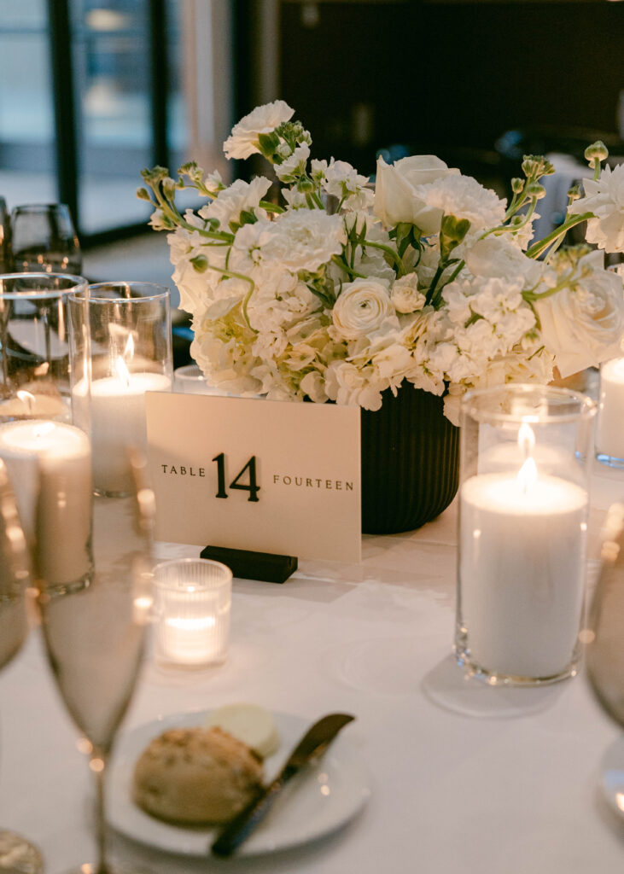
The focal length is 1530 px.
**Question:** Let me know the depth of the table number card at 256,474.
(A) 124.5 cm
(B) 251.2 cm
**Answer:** (A) 124.5 cm

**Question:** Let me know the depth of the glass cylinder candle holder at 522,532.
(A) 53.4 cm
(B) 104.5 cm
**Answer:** (B) 104.5 cm

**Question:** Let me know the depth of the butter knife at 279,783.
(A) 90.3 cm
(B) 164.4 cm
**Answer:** (A) 90.3 cm

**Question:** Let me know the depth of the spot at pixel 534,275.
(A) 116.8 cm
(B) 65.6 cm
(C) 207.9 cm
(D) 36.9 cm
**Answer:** (A) 116.8 cm

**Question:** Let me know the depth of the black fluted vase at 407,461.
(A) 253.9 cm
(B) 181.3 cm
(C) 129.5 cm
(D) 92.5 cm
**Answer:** (C) 129.5 cm

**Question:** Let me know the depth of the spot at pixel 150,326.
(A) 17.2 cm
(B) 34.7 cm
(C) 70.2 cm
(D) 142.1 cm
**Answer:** (D) 142.1 cm

